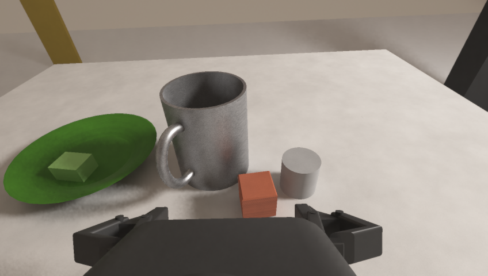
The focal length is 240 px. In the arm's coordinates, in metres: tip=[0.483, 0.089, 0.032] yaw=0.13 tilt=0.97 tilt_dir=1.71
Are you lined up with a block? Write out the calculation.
Block: pixel (257, 195)
Spot straight below the gripper: (237, 265)
Error right in the picture: about 0.019 m
Error up in the picture: about 0.048 m
Picture right, in the arm's axes = (cos(yaw), sin(yaw)) = (cos(0.13), sin(0.13)) = (0.992, 0.130)
Picture up, in the arm's axes = (-sin(yaw), cos(yaw)) = (-0.130, 0.992)
Move = error right * picture right + error up * picture up = 0.019 * (0.992, 0.130) + 0.048 * (-0.130, 0.992) = (0.013, 0.050) m
Goal = tip + move = (0.483, 0.089) + (0.013, 0.050) = (0.496, 0.139) m
Length of the move = sqrt(0.013^2 + 0.050^2) = 0.052 m
Lined up (within 0.02 m)? 0.052 >= 0.02, so no
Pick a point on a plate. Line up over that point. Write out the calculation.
Plate: pixel (91, 135)
Spot straight below the gripper: (237, 265)
Error right in the picture: about -0.217 m
Error up in the picture: about 0.188 m
Picture right, in the arm's axes = (cos(yaw), sin(yaw)) = (cos(0.13), sin(0.13)) = (0.992, 0.130)
Picture up, in the arm's axes = (-sin(yaw), cos(yaw)) = (-0.130, 0.992)
Move = error right * picture right + error up * picture up = -0.217 * (0.992, 0.130) + 0.188 * (-0.130, 0.992) = (-0.240, 0.158) m
Goal = tip + move = (0.483, 0.089) + (-0.240, 0.158) = (0.243, 0.247) m
Length of the move = sqrt((-0.240)^2 + 0.158^2) = 0.287 m
Lined up to begin with (within 0.02 m)? 0.287 >= 0.02, so no
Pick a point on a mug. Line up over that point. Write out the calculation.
Mug: pixel (205, 130)
Spot straight below the gripper: (237, 265)
Error right in the picture: about -0.027 m
Error up in the picture: about 0.082 m
Picture right, in the arm's axes = (cos(yaw), sin(yaw)) = (cos(0.13), sin(0.13)) = (0.992, 0.130)
Picture up, in the arm's axes = (-sin(yaw), cos(yaw)) = (-0.130, 0.992)
Move = error right * picture right + error up * picture up = -0.027 * (0.992, 0.130) + 0.082 * (-0.130, 0.992) = (-0.037, 0.078) m
Goal = tip + move = (0.483, 0.089) + (-0.037, 0.078) = (0.446, 0.167) m
Length of the move = sqrt((-0.037)^2 + 0.078^2) = 0.086 m
Lined up to begin with (within 0.02 m)? 0.086 >= 0.02, so no
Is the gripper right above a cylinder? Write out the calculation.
Cylinder: pixel (299, 172)
Spot straight below the gripper: (237, 265)
Error right in the picture: about 0.061 m
Error up in the picture: about 0.069 m
Picture right, in the arm's axes = (cos(yaw), sin(yaw)) = (cos(0.13), sin(0.13)) = (0.992, 0.130)
Picture up, in the arm's axes = (-sin(yaw), cos(yaw)) = (-0.130, 0.992)
Move = error right * picture right + error up * picture up = 0.061 * (0.992, 0.130) + 0.069 * (-0.130, 0.992) = (0.052, 0.076) m
Goal = tip + move = (0.483, 0.089) + (0.052, 0.076) = (0.535, 0.165) m
Length of the move = sqrt(0.052^2 + 0.076^2) = 0.092 m
Lined up (within 0.02 m)? 0.092 >= 0.02, so no
